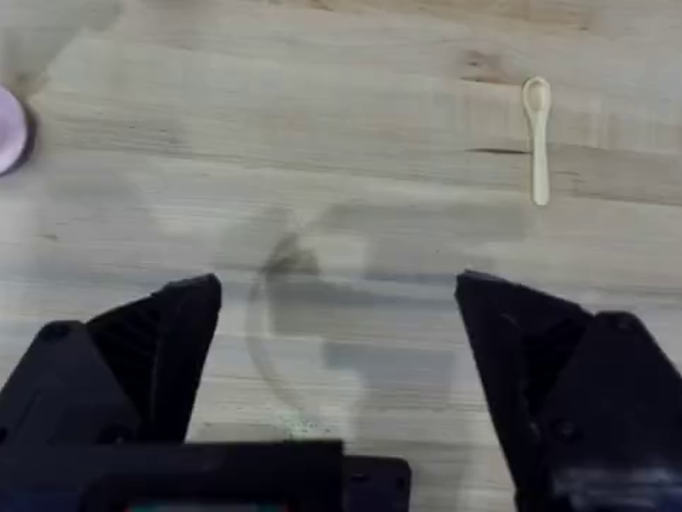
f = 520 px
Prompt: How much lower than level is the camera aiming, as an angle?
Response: roughly 84°

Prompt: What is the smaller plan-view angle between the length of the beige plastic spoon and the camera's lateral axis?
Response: roughly 90°

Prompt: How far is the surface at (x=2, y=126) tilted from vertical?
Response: roughly 82°

